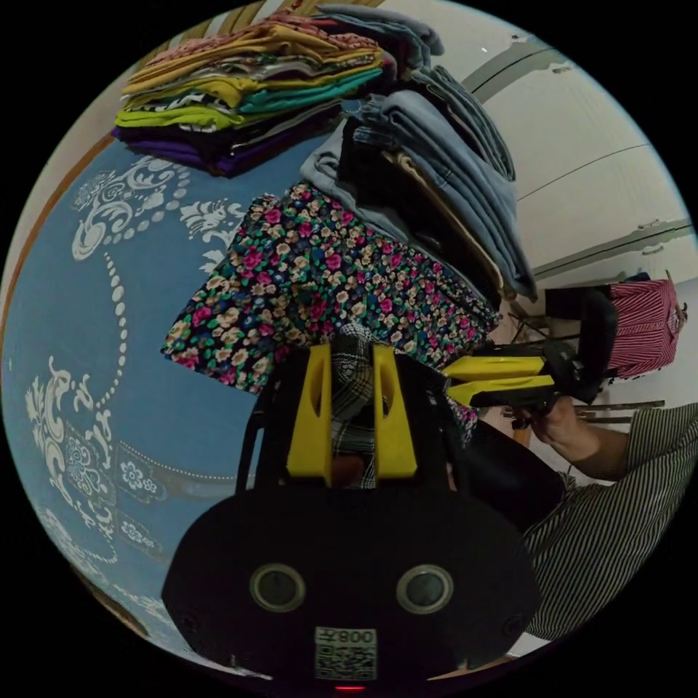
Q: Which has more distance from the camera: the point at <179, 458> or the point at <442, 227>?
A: The point at <442, 227>
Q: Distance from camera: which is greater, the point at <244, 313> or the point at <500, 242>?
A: The point at <500, 242>
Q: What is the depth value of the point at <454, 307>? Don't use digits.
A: Thirty centimetres
